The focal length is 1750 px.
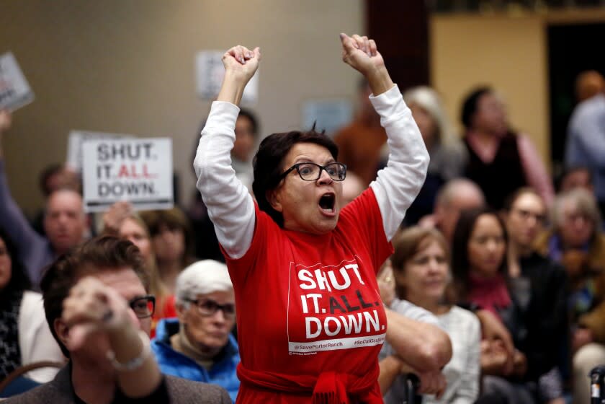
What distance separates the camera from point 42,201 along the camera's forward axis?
14.3 meters

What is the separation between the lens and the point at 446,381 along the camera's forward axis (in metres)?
6.95

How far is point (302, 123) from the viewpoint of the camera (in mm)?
15661

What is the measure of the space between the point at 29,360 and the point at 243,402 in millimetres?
2347

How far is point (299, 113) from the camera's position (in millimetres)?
15661

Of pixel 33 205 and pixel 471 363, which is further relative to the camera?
pixel 33 205

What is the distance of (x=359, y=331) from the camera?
531 centimetres

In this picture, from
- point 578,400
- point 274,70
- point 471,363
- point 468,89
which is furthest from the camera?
point 468,89

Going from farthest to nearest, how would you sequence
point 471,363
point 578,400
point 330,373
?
point 578,400, point 471,363, point 330,373

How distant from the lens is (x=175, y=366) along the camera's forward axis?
281 inches

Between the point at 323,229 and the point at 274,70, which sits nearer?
the point at 323,229

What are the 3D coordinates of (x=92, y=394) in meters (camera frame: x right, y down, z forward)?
(-0.58, 0.53, 4.80)

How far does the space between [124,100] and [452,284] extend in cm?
531

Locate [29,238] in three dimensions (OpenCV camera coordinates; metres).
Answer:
(-1.57, 0.21, 10.05)

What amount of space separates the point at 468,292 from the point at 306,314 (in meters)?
4.54

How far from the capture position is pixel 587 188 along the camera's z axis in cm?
1378

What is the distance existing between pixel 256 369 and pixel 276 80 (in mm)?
10295

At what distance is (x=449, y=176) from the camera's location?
13.0m

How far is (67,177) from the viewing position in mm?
12706

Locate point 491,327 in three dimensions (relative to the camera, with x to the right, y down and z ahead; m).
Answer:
(0.92, 0.61, 8.50)

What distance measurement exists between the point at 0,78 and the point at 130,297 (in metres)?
5.92

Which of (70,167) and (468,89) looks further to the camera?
(468,89)

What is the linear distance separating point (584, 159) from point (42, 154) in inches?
179
